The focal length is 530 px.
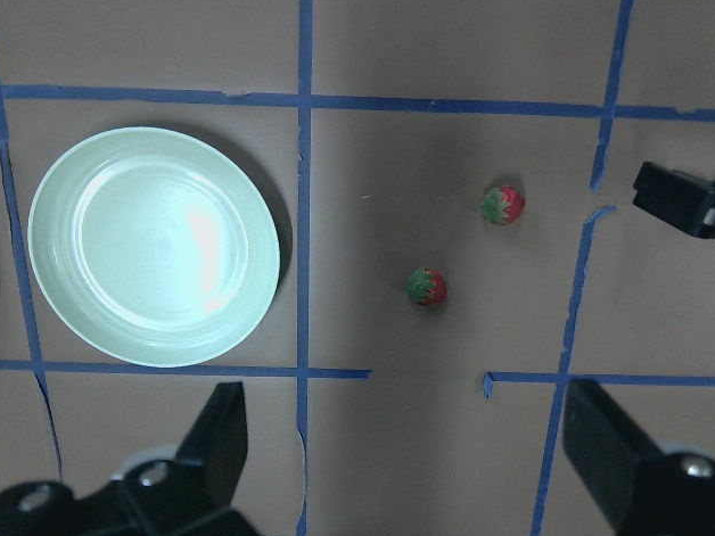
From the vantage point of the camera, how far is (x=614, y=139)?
0.421 m

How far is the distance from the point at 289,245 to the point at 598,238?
0.853 feet

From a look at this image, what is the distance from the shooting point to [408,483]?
52.4cm

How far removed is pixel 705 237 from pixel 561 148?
14.6 cm

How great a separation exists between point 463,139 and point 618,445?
33.9 cm

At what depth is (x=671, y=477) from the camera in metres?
0.097

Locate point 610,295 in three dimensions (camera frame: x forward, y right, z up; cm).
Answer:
(46.3, 22.2, -2.4)

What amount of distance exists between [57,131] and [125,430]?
0.898 ft

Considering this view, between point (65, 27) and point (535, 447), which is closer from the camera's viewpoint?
point (65, 27)

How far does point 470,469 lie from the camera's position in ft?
1.703

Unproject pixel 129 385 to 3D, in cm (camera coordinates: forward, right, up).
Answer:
(48.8, -20.8, -10.7)

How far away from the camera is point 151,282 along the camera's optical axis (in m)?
0.451

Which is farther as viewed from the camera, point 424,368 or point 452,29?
point 424,368

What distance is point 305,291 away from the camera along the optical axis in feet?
1.510

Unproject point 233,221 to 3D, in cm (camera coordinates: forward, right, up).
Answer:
(43.3, -10.0, 3.8)

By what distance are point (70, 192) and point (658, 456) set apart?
43.4 cm

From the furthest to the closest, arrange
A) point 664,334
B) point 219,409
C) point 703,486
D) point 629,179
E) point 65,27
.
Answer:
point 664,334
point 629,179
point 65,27
point 219,409
point 703,486

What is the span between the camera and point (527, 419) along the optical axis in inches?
19.76

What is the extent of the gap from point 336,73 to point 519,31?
0.462ft

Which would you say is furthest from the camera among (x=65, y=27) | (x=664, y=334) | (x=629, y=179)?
(x=664, y=334)

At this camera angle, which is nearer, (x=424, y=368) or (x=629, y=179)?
(x=629, y=179)

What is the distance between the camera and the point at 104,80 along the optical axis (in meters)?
0.406

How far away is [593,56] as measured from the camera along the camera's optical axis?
15.82 inches
